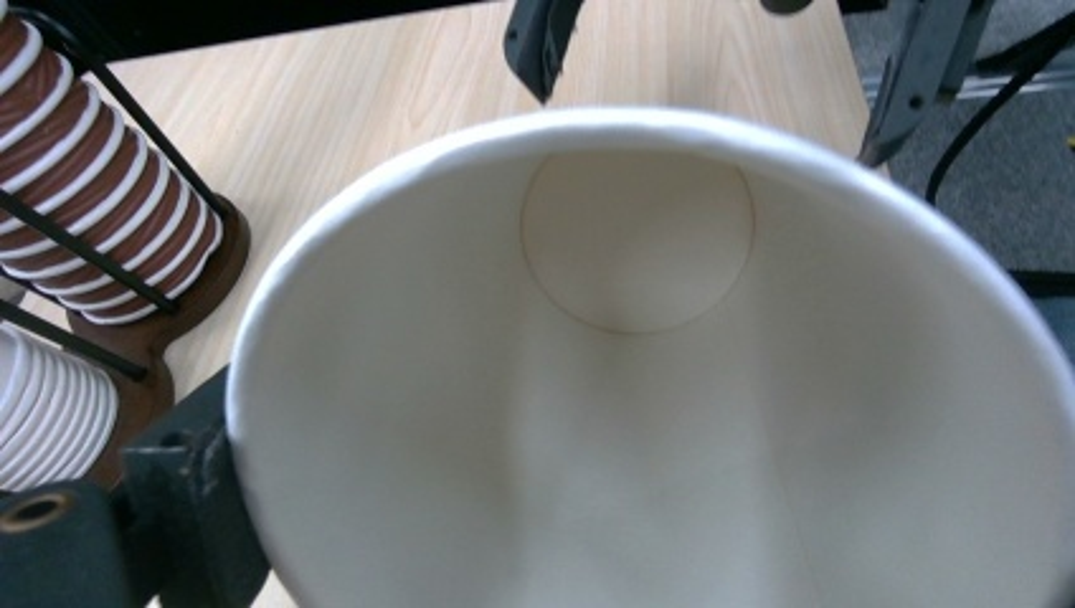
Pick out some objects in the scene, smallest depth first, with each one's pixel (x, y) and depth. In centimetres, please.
white cup stack: [64, 150]; 22.5 cm
white cup stack: [57, 409]; 23.2 cm

